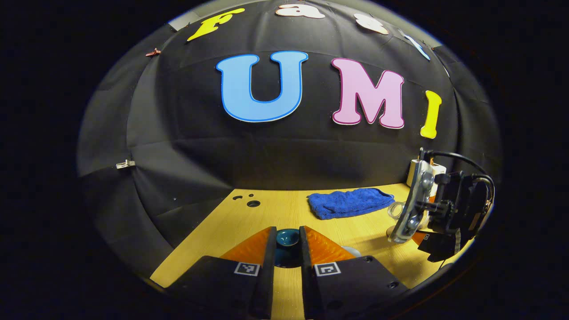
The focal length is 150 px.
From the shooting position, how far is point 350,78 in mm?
397

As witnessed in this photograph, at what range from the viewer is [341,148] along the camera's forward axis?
20.34 inches

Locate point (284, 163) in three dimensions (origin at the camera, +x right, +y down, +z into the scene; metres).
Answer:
(-0.013, 0.001, 0.557)

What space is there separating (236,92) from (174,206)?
0.62 m

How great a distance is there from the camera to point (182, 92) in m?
0.41

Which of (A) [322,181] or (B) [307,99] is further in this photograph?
(A) [322,181]

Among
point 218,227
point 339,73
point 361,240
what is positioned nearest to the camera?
point 361,240

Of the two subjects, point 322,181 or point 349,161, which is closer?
point 349,161

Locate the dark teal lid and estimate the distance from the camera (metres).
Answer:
(287,240), 0.119 metres

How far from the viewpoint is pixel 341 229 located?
362 millimetres

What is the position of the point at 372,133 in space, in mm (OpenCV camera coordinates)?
(329, -132, 481)

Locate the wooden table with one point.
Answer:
(275,213)

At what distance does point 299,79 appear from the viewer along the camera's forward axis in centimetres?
40.7

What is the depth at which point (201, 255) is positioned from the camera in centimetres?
22.8

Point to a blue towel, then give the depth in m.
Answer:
(349, 202), 0.473 m

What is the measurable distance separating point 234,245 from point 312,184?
418mm

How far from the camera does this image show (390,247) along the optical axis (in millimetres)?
232

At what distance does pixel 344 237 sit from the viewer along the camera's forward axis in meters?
0.32

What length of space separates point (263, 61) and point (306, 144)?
1.265ft

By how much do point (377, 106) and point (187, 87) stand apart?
0.76 m
